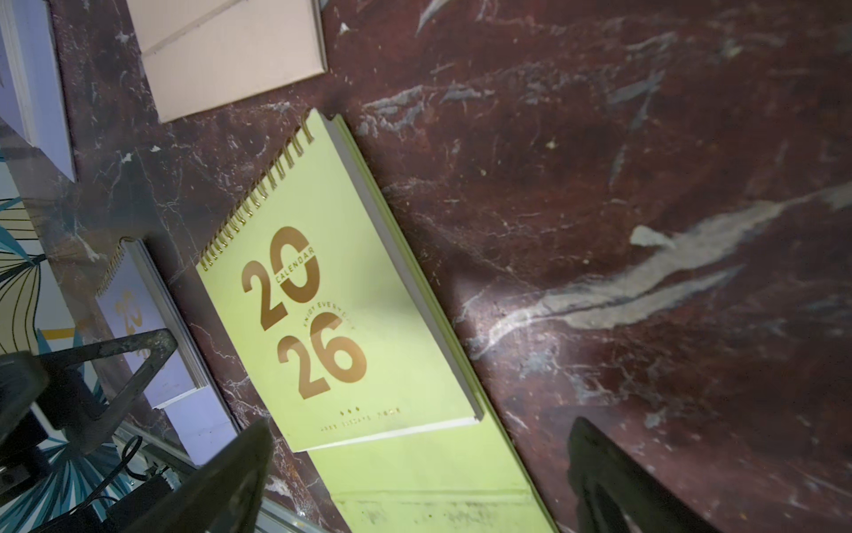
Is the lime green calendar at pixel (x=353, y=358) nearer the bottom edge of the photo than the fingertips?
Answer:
No.
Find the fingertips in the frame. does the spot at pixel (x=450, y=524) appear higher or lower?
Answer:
Lower.
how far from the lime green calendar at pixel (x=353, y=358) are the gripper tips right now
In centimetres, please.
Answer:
Roughly 6.2 cm.
